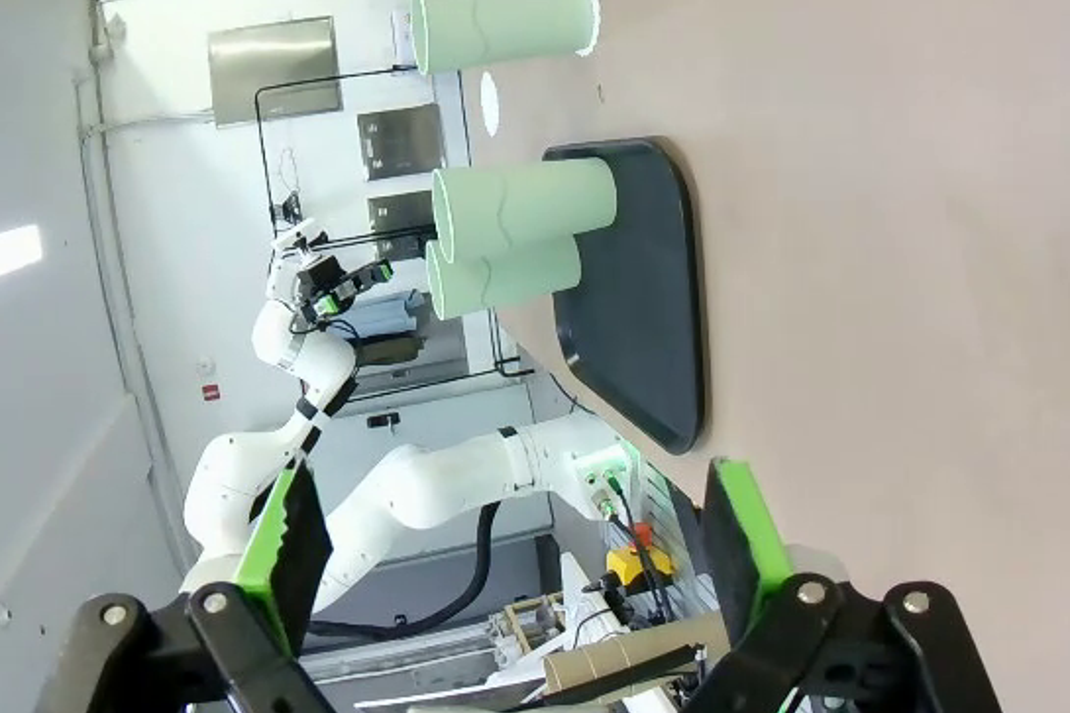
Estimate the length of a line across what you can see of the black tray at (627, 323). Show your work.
Physical size ≈ 26.6 cm
Edges: (613, 143), (639, 426)
Size in the image = √((639 − 613)² + (426 − 143)²) = 284 px
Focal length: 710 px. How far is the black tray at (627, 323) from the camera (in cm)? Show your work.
Depth = focal length × physical size / size in the image = 710 × 26.6 / 284 = 66.5 cm
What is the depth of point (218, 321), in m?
4.150
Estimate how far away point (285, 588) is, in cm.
10.7
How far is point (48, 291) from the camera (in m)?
2.961
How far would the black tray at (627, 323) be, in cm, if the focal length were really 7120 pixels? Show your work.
Depth = focal length × physical size / size in the image = 7120 × 26.6 / 284 = 666.9 cm
